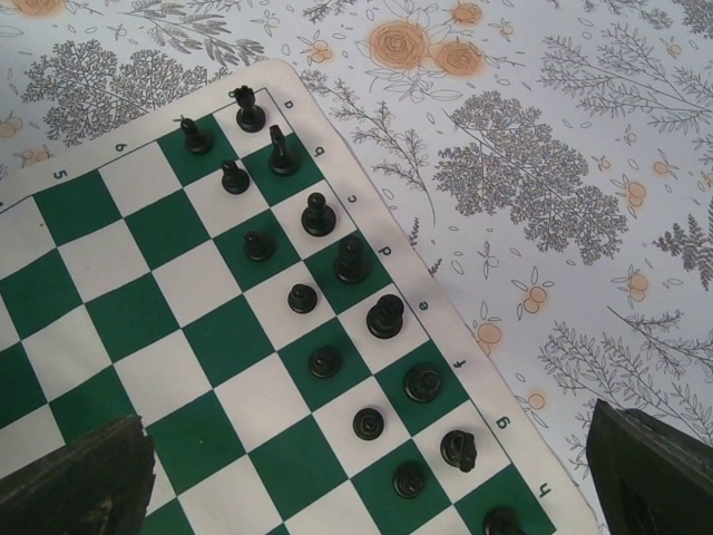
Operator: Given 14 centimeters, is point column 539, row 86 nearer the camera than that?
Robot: No
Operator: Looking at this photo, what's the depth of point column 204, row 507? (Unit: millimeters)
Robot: 230 millimeters
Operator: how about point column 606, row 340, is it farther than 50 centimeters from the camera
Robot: No
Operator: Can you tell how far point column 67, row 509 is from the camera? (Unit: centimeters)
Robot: 7.3 centimeters
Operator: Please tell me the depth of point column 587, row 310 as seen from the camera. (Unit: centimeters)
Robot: 26.5 centimeters
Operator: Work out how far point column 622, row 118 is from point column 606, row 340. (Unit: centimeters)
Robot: 14.8 centimeters
